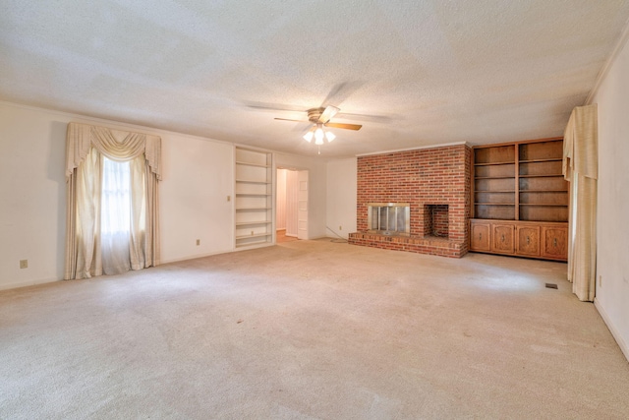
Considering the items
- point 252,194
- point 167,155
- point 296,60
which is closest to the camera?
point 296,60

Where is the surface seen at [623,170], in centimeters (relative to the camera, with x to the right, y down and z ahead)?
(234, -30, 215)

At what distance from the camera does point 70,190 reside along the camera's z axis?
3.89 meters

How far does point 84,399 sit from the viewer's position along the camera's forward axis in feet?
5.23

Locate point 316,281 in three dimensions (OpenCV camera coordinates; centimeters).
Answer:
(3, 97, 383)

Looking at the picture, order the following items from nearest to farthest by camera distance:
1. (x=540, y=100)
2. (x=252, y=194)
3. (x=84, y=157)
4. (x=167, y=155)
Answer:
1. (x=540, y=100)
2. (x=84, y=157)
3. (x=167, y=155)
4. (x=252, y=194)

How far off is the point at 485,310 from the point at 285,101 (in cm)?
309

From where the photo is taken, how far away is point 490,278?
400 cm

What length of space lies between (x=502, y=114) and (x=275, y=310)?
3.85 meters

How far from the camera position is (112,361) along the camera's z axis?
6.46ft

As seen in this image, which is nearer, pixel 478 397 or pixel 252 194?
pixel 478 397

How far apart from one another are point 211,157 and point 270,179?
1.60 metres

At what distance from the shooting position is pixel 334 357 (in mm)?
2020

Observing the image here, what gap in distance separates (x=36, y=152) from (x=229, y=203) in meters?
2.94

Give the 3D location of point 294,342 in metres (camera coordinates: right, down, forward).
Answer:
(-0.16, 1.04, 2.22)

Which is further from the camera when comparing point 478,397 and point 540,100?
point 540,100

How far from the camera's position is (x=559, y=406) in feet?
5.05

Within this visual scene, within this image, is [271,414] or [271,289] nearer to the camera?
[271,414]

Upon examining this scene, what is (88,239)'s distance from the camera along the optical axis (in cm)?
401

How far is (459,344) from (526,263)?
3.85m

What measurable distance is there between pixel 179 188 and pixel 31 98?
2.19 meters

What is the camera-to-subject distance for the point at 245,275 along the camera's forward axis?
412cm

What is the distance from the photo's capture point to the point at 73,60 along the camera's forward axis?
239cm
